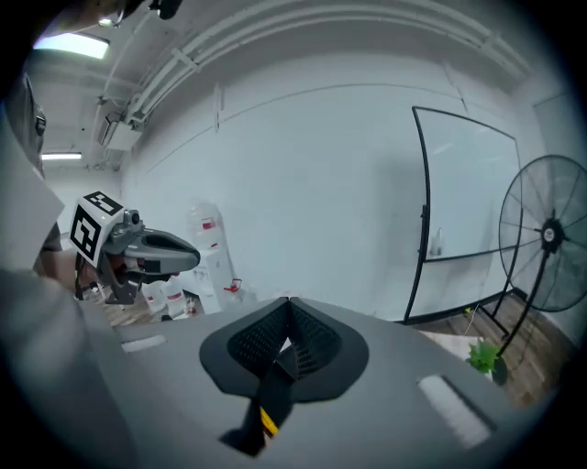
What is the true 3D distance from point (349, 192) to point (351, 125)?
roughly 0.48 m
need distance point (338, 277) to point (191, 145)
roughly 1.92 m
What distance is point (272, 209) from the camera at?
roughly 1.04 m
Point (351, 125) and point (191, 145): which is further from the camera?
point (191, 145)
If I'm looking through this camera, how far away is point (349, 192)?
roughly 0.88 m
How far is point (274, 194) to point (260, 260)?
roughly 0.57 m
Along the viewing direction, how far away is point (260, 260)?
roughly 1.17 m
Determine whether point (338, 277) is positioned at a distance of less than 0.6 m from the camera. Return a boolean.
false
